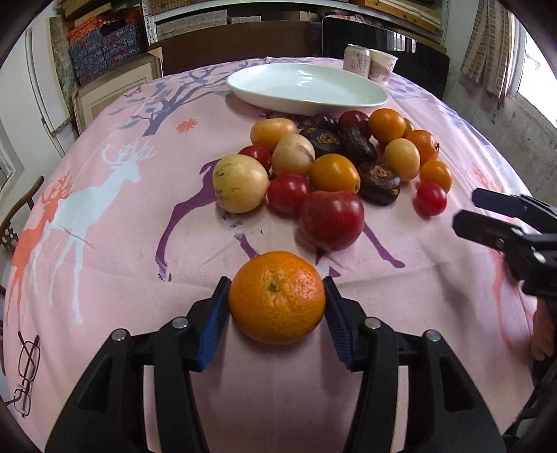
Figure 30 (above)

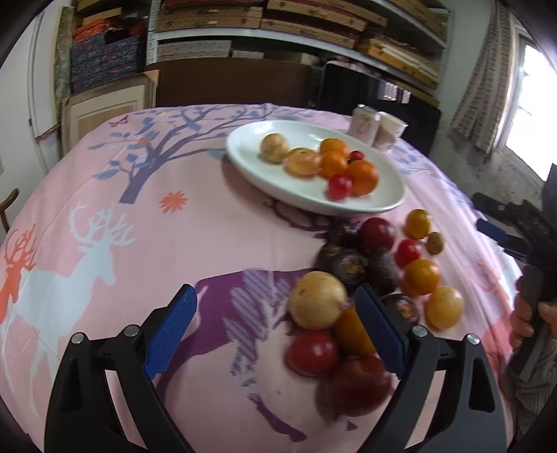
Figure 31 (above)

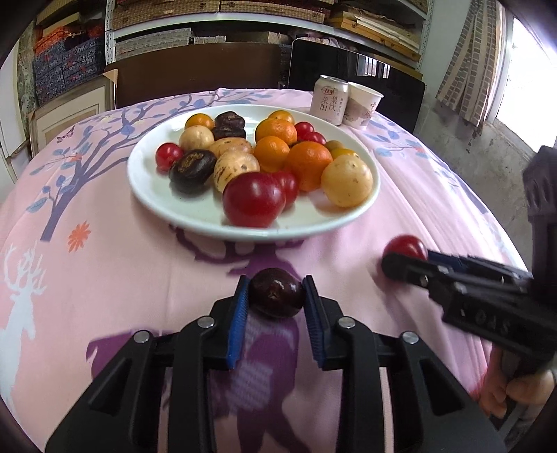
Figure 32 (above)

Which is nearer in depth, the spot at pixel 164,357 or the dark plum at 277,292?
The spot at pixel 164,357 is nearer.
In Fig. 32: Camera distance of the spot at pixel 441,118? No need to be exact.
I'd estimate 0.99 meters.
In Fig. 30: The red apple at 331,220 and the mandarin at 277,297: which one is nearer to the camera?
Pretty sure it's the mandarin.
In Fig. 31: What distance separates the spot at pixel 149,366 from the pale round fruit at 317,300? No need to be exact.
Roughly 0.10 meters.
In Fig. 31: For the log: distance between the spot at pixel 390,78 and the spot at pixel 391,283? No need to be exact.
It comes to 1.52 meters.
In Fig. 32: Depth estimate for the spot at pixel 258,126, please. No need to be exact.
0.22 meters or so.
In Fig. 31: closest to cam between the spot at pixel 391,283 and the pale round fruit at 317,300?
Going with the pale round fruit at 317,300.
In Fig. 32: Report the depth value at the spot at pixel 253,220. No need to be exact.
Around 0.13 meters.
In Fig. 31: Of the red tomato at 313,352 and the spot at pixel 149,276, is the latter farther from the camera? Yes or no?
yes
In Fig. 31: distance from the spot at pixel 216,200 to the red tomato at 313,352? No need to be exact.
roughly 0.17 meters
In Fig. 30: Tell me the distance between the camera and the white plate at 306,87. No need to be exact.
0.32 meters or so.
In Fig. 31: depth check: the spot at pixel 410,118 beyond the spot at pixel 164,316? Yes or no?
yes
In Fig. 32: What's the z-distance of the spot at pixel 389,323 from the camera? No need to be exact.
Approximately 0.13 meters.
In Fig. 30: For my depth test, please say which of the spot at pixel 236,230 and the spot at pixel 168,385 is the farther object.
The spot at pixel 236,230 sits farther back.
